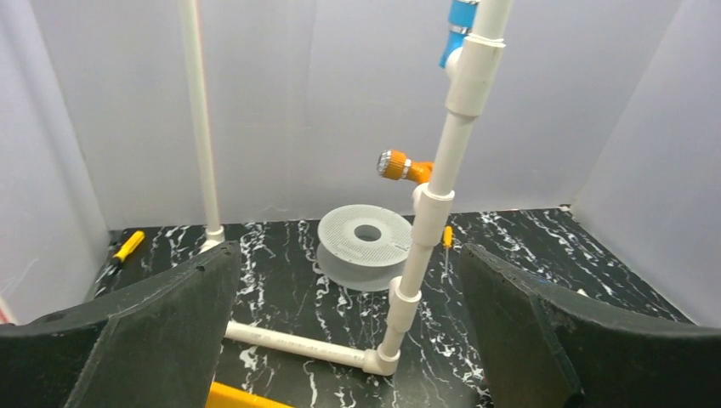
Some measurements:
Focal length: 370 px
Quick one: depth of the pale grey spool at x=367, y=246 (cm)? 70.2 cm
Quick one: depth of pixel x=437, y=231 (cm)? 39.8 cm
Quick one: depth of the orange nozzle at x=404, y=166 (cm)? 46.9 cm
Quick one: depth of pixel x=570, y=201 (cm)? 104.7 cm
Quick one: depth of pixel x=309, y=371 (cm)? 54.9 cm
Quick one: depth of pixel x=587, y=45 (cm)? 77.9 cm
